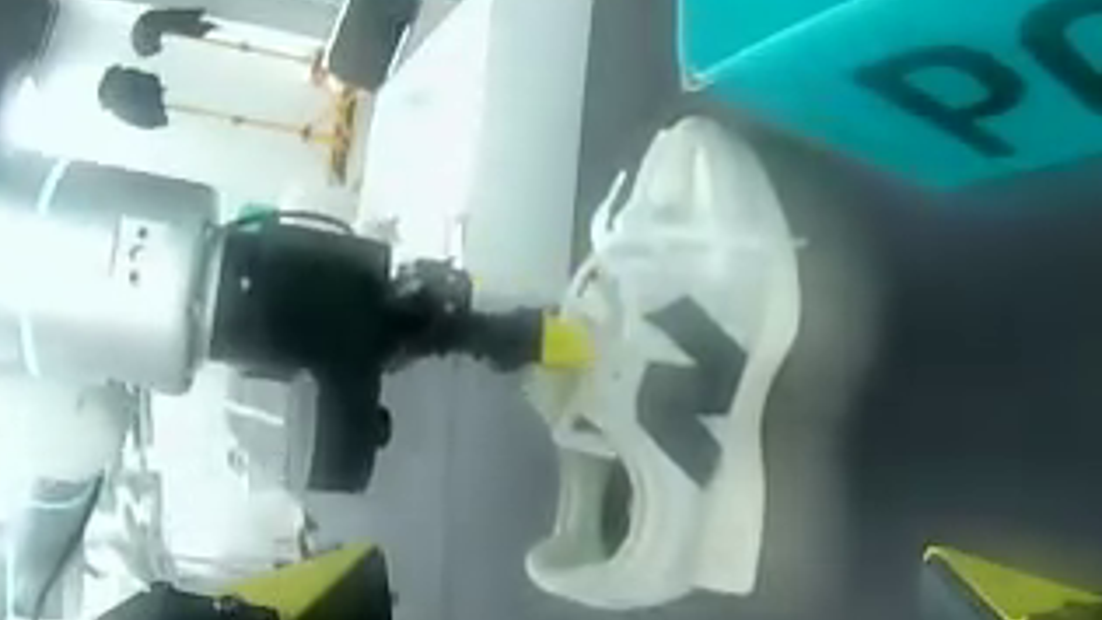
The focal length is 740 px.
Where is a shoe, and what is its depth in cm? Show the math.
Pixel: (690, 285)
Edges: (622, 608), (706, 122)
Span in pixels = √((706 - 622)² + (608 - 122)²) = 493 px
Actual span ≈ 27.5 cm
Distance = focal length × actual span / span in pixels = 740 × 27.5 / 493 = 41.3 cm
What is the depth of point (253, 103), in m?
4.254
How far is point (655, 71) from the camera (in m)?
0.550
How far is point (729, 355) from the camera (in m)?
0.391
